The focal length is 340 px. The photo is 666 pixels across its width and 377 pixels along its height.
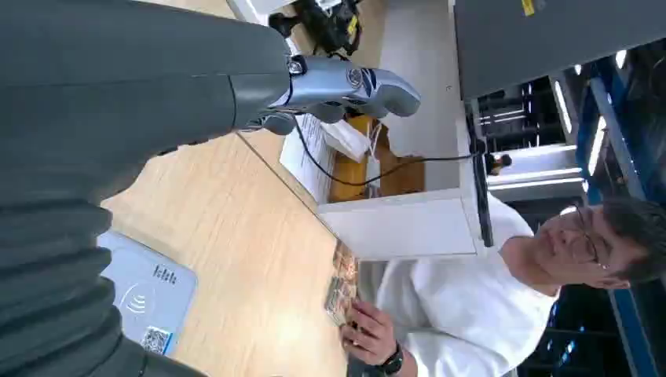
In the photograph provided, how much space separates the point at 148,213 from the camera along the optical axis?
0.29 meters

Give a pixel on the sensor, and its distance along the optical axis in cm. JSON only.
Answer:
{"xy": [149, 294], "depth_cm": 26.2}

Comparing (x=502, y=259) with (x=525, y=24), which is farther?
(x=502, y=259)

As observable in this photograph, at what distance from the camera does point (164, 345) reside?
0.27m

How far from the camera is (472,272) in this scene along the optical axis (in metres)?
0.71

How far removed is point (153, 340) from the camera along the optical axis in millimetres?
261

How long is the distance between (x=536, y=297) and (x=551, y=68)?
0.46 metres

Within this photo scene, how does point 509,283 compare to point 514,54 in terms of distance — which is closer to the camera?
point 514,54

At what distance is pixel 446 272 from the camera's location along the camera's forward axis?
72.5 cm

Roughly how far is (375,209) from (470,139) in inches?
7.08

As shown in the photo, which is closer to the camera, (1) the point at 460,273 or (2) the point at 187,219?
(2) the point at 187,219

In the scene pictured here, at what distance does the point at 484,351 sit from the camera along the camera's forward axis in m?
0.66

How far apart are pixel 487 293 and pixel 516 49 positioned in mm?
463

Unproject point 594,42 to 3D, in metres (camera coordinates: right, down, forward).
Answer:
(0.324, -0.187, 0.421)

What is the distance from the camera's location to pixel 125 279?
247mm

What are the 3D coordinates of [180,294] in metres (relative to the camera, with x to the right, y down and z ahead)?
(-0.135, 0.090, 0.287)

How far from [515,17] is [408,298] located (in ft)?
1.86

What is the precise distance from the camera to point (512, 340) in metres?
0.66
